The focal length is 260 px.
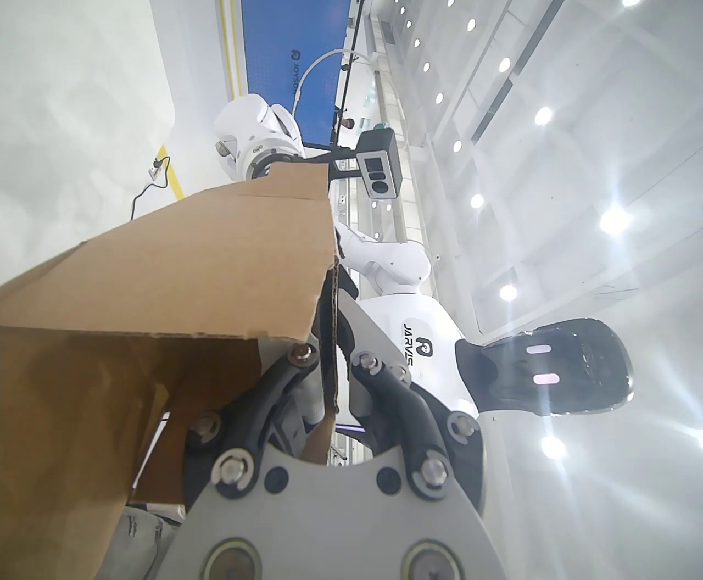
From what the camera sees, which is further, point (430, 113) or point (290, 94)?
point (430, 113)

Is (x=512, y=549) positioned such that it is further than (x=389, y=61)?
No

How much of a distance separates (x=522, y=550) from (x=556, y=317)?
346.4cm

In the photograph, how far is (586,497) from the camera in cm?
298.5

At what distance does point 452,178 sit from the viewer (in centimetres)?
572.7

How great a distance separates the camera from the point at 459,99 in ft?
18.043

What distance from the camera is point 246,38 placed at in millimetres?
2246

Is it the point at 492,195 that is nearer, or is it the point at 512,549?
the point at 512,549

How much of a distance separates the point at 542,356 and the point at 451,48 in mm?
8007

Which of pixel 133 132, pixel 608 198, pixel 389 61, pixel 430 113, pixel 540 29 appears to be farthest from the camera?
pixel 389 61

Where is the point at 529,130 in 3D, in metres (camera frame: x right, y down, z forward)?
(3.328, -2.831, 4.287)

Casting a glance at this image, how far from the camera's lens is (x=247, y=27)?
2.170 meters

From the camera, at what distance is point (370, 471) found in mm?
59

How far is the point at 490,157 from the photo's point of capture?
16.285 ft

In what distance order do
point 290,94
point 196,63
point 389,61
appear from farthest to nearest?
point 389,61
point 290,94
point 196,63

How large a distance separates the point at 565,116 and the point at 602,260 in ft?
7.579

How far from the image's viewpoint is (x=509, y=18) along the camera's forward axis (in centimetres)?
430.0

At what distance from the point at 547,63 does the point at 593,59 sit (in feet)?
2.573

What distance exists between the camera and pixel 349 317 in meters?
0.112

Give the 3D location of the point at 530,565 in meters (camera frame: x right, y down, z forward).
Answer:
(2.780, 3.863, 3.320)

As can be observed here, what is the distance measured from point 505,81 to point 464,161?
4.962ft

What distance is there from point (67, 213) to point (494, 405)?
0.739 m

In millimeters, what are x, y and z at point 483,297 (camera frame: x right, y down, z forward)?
(2710, 50, 4796)
